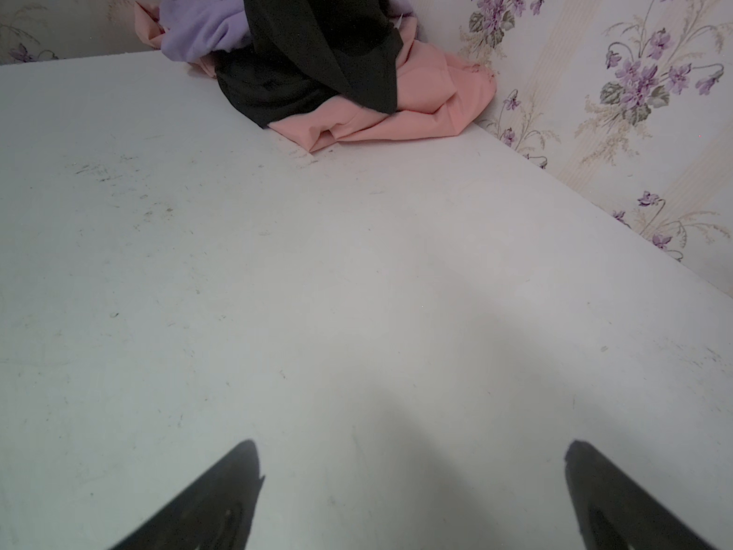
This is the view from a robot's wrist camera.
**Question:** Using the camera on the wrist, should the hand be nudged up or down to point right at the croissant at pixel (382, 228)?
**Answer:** This image doesn't seem to have a croissant in it.

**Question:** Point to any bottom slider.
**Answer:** I can't find the bottom slider in this picture.

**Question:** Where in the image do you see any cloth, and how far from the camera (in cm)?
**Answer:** (314, 61), 31.0 cm

